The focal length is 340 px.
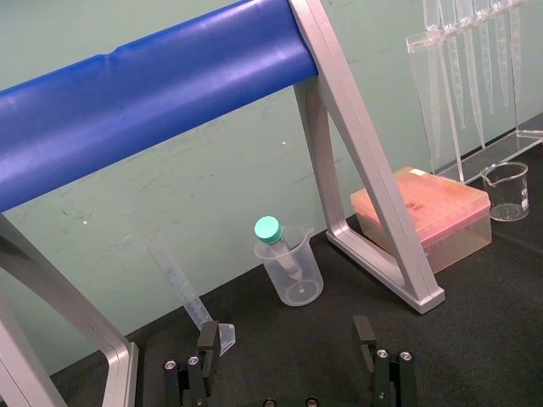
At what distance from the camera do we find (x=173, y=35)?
0.234 m

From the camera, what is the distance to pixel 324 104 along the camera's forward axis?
0.913 feet

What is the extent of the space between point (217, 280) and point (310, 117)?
52.8cm

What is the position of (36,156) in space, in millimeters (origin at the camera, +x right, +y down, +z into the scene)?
(-161, -32, 225)

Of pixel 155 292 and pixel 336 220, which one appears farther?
pixel 155 292

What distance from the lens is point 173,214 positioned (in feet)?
2.216

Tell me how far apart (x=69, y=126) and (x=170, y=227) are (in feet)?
1.555

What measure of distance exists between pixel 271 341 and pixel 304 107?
0.228 metres

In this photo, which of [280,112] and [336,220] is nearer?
[336,220]

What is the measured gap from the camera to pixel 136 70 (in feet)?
0.756

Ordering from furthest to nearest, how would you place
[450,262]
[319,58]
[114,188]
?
1. [114,188]
2. [450,262]
3. [319,58]

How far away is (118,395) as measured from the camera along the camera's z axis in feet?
1.095

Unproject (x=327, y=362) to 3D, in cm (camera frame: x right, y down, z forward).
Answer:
(4.4, 13.2, 27.8)

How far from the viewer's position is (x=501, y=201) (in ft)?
1.042

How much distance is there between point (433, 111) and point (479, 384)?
0.714ft

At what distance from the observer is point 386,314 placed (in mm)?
298

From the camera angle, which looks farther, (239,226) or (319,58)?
(239,226)

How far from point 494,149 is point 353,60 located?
1.328ft

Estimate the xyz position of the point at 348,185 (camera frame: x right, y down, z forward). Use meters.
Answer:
(0.167, -0.042, 0.765)

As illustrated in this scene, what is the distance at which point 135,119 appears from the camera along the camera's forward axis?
0.761 ft

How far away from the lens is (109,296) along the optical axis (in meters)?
0.704

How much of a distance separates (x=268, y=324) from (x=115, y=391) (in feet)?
0.554

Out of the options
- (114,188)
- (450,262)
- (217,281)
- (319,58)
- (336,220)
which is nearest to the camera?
(319,58)
